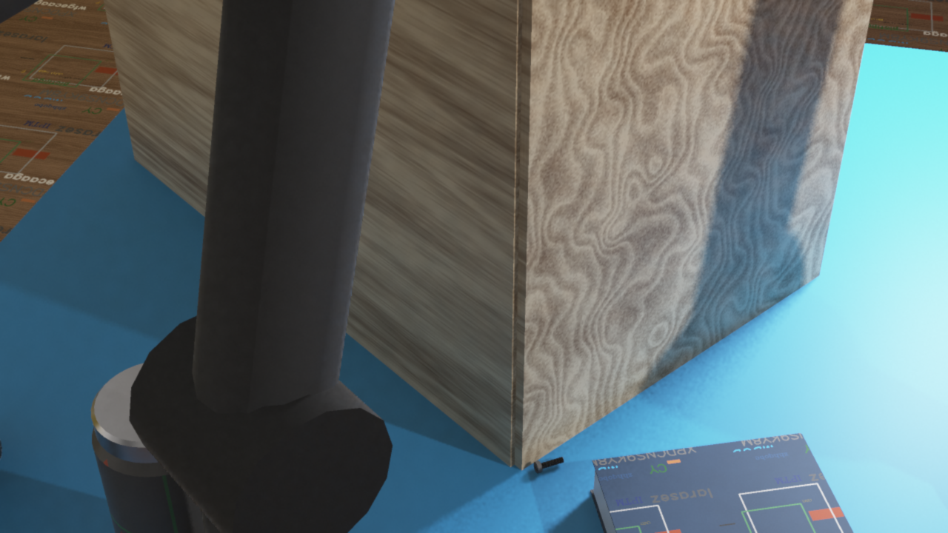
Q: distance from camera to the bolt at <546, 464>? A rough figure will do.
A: Somewhere near 82 cm.
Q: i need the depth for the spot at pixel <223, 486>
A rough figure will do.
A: It's about 53 cm away.
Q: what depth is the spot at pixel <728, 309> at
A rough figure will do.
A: Looks like 90 cm.
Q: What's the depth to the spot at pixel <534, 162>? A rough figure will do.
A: Around 68 cm.
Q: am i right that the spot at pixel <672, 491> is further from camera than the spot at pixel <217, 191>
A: Yes.
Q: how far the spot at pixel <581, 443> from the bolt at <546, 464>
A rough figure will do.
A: Straight line: 3 cm.
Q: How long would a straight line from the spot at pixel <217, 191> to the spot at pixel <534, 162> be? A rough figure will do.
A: The distance is about 23 cm.
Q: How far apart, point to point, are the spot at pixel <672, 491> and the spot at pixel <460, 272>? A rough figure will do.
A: It's about 18 cm.
